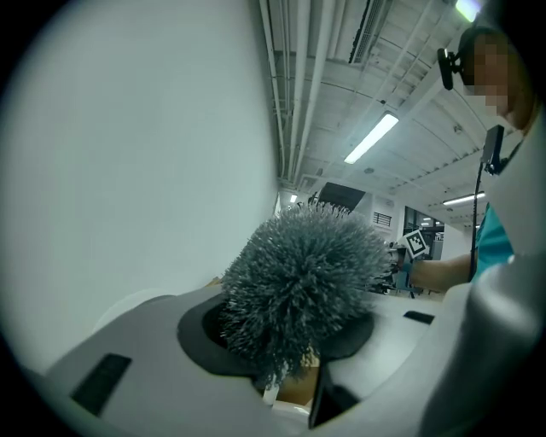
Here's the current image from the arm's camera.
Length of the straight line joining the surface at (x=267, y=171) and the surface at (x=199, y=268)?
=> ~172 centimeters
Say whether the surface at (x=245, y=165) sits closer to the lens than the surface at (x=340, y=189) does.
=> Yes
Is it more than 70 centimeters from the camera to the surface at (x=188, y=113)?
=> No
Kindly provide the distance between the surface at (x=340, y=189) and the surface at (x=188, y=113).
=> I get 344 centimeters.
